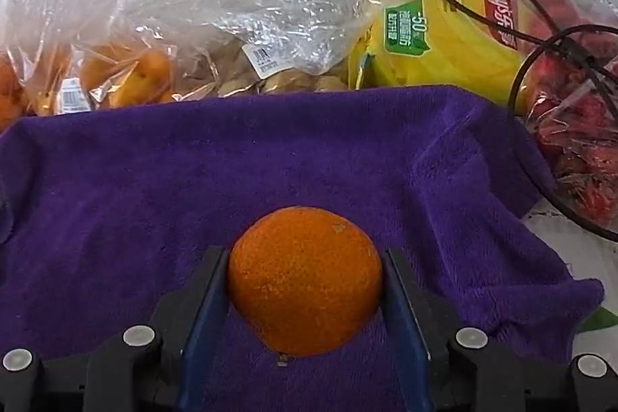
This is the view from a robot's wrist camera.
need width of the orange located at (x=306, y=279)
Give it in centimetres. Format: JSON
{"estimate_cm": 3.8}
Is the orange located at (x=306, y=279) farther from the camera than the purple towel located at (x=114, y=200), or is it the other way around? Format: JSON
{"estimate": "purple towel"}
